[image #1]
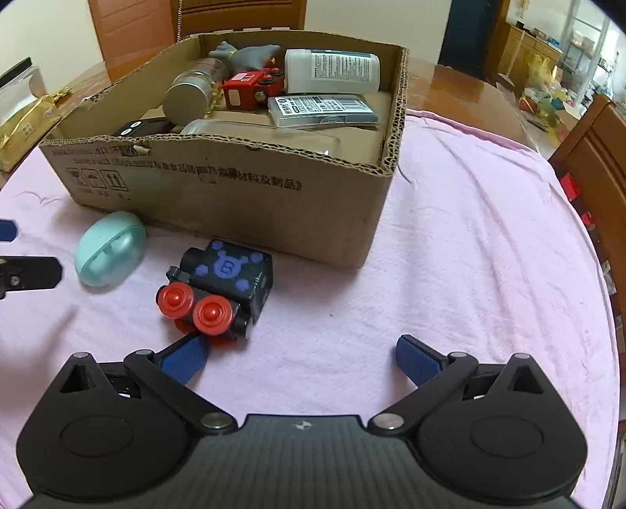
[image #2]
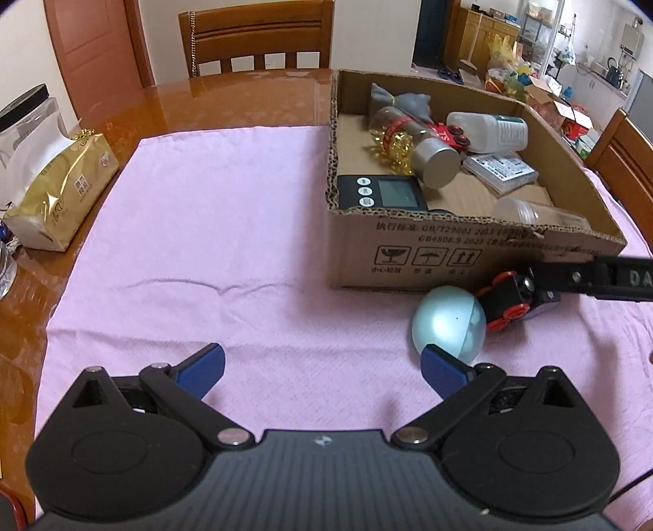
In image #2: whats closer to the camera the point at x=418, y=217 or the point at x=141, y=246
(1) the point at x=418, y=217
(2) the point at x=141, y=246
(1)
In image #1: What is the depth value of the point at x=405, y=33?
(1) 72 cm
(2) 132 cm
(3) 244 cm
(2)
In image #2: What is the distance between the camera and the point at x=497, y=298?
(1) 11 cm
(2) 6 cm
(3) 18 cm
(3)
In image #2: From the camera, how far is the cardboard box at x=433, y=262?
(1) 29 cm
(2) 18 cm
(2)
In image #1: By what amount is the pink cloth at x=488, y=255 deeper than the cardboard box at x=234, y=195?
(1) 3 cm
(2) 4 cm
(2)
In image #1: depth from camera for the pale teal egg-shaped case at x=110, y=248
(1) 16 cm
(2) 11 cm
(1)
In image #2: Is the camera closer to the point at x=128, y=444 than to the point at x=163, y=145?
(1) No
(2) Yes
(2)
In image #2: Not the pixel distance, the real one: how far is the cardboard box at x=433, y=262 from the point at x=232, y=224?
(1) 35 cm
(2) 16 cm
(2)
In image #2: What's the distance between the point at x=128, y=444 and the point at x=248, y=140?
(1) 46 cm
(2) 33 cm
(2)
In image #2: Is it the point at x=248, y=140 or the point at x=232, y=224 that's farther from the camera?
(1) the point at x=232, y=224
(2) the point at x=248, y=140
(2)
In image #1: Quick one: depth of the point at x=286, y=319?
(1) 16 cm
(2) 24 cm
(1)
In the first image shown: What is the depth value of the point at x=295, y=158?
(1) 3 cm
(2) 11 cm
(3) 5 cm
(2)
